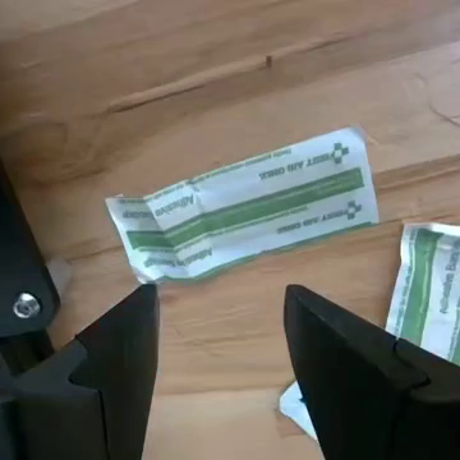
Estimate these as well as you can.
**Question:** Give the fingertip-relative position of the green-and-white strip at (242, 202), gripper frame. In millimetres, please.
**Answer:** 8 to the right; 18 up; 35 forward

